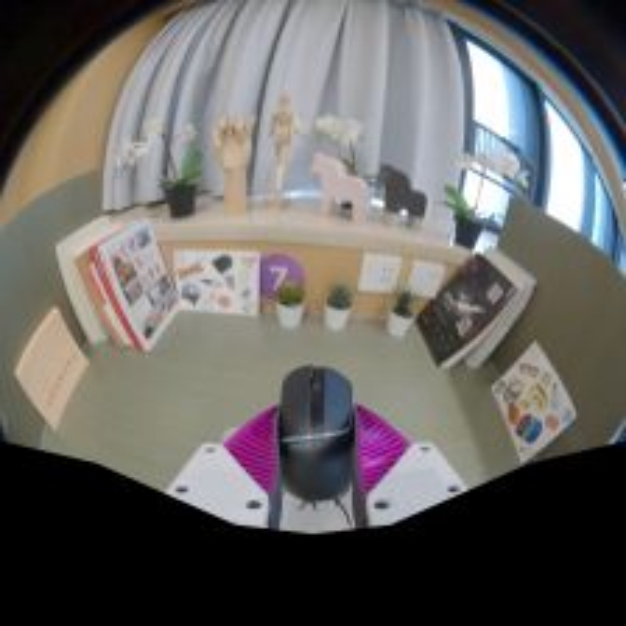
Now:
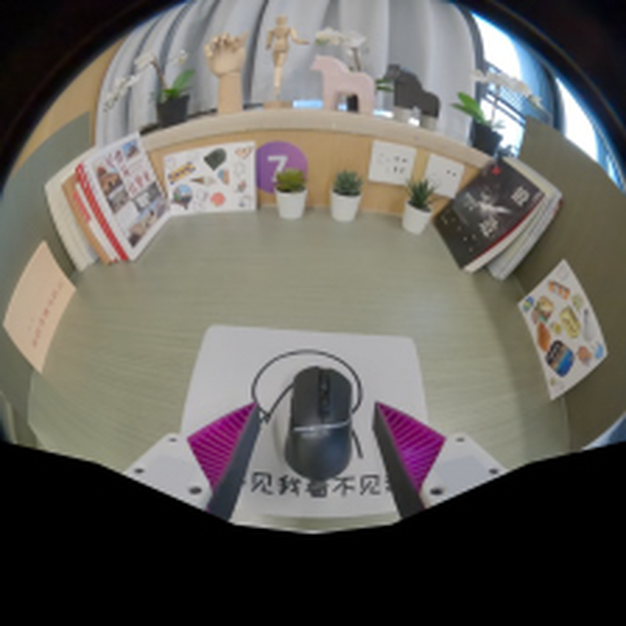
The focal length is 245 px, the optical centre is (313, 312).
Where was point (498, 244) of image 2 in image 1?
[472, 341]
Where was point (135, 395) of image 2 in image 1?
[163, 475]
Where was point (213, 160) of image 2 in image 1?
[221, 264]
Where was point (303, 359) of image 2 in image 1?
hidden
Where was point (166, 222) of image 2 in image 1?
[175, 315]
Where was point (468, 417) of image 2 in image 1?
hidden
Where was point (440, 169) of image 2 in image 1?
[422, 273]
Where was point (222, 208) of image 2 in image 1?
[227, 310]
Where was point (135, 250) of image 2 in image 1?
[149, 341]
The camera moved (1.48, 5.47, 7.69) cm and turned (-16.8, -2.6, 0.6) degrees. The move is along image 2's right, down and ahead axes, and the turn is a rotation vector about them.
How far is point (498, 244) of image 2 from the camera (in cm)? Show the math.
In image 1: (472, 341)
Lens distortion: too large to triangulate
Estimated depth ≈ 32.3 cm
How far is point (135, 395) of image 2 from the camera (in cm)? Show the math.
In image 1: (163, 475)
Lens distortion: too large to triangulate
Estimated depth ≈ 21.8 cm
